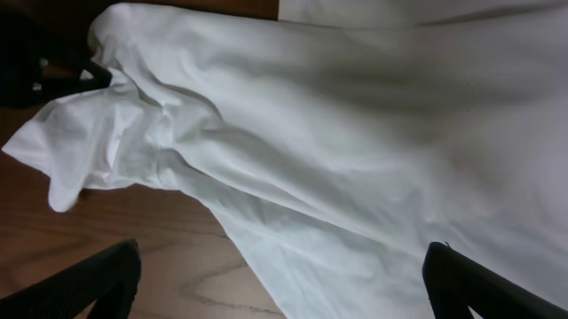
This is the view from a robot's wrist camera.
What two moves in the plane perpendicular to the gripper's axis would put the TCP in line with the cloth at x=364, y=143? 7.5 cm to the right; 2.7 cm down.
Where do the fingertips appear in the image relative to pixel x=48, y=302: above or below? Above.
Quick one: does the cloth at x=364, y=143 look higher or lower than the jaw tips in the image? Higher.
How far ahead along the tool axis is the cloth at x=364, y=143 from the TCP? About 17.7 cm.
